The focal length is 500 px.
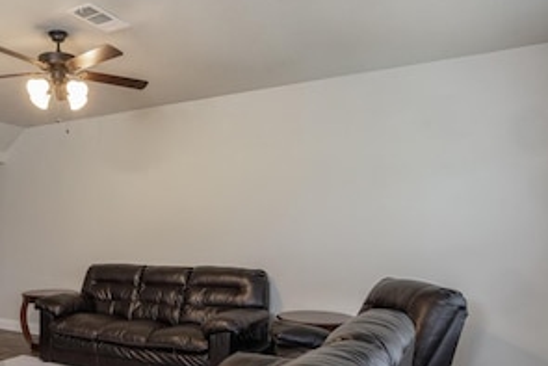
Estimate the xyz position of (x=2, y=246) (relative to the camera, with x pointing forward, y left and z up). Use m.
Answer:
(5.99, 3.58, -0.82)

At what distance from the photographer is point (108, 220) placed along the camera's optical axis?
18.0 ft

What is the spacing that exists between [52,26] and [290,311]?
306cm

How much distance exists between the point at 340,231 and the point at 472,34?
1.71 meters

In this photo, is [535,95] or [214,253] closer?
[535,95]

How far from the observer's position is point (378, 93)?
453 cm

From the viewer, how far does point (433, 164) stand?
434 cm

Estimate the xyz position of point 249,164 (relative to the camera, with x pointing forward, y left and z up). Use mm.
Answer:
(4914, 267, 164)

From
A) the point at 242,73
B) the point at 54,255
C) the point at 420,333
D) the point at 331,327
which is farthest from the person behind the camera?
the point at 54,255

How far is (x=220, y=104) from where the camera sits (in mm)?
5082

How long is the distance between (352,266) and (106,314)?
2.41 metres

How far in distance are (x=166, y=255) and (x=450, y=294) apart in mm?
3110

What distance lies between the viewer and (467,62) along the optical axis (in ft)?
14.2

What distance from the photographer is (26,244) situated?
585cm

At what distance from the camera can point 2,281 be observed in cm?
594

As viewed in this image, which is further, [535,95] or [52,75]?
[535,95]

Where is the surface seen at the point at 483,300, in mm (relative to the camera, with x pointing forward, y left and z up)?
(4124, -1520, -907)

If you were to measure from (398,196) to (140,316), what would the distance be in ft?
8.40

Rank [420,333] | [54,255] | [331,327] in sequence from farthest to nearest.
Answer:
1. [54,255]
2. [331,327]
3. [420,333]

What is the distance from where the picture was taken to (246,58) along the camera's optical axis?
4013 mm

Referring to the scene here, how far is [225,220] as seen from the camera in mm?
4971

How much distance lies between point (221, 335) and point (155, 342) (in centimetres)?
59

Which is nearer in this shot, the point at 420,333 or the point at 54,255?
the point at 420,333
